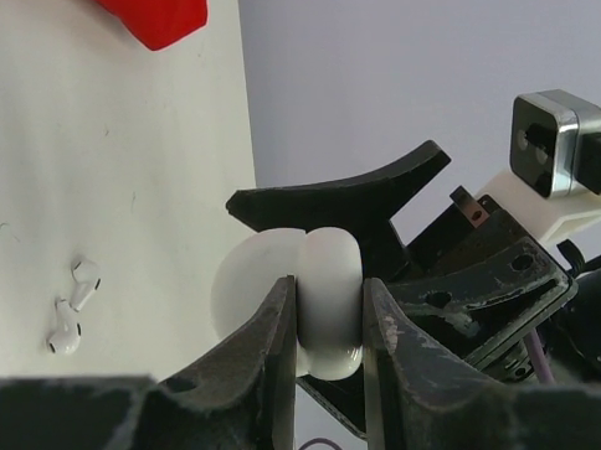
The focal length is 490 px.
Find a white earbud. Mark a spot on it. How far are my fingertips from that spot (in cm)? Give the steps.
Where the fingertips would meet: pixel (330, 285), depth ≈ 14.9 cm
White earbud: pixel (66, 336), depth ≈ 28.8 cm
Ahead = object depth - fingertip depth = 28.8 - 14.9 = 13.9 cm
Right of the fingertips ≈ -16.0 cm
Down from the fingertips ≈ 4.9 cm
Total distance = √(ahead² + right² + down²) = √(13.9² + (-16.0)² + 4.9²) = 21.8 cm
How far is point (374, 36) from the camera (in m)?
0.763
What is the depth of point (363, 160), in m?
0.793
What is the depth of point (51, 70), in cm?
29.8
